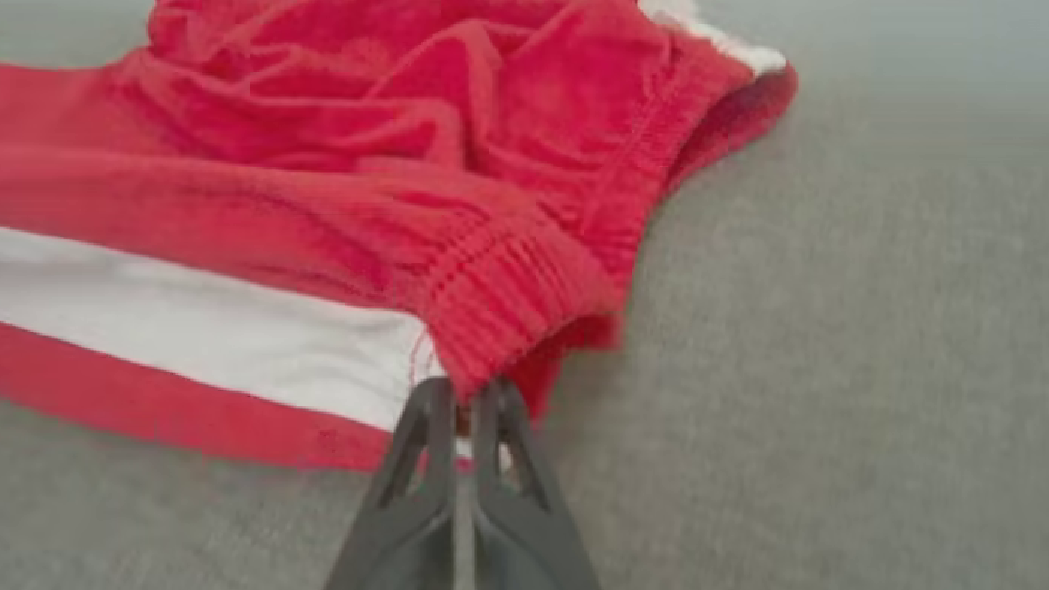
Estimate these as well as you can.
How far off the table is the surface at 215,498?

0.0 cm

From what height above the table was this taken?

13.7 cm

